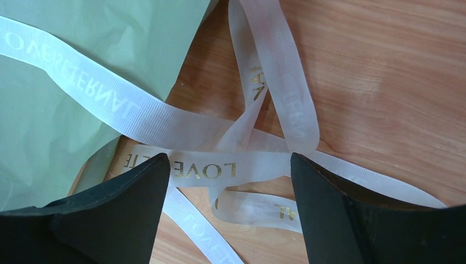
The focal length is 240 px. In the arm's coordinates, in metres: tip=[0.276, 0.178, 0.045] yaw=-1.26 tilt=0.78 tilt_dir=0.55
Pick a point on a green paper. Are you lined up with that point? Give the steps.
Green paper: at (133, 35)
Where the gripper would land if it went straight down: (224, 156)
Offset right in the picture ≈ -0.038 m
Offset up in the picture ≈ 0.070 m
Picture right, in the arm's axes = (cos(yaw), sin(yaw)) = (cos(-1.26), sin(-1.26)) = (0.306, -0.952)
Picture up, in the arm's axes = (-sin(yaw), cos(yaw)) = (0.952, 0.306)
Move = offset right · picture right + offset up · picture up = -0.038 · (0.306, -0.952) + 0.070 · (0.952, 0.306) = (0.055, 0.058) m
Goal = tip + move = (0.276, 0.178) + (0.055, 0.058) = (0.331, 0.236) m
Distance to move = √(0.055² + 0.058²) = 0.080 m
Lined up (within 0.02 m)? 0.080 ≥ 0.02, so no
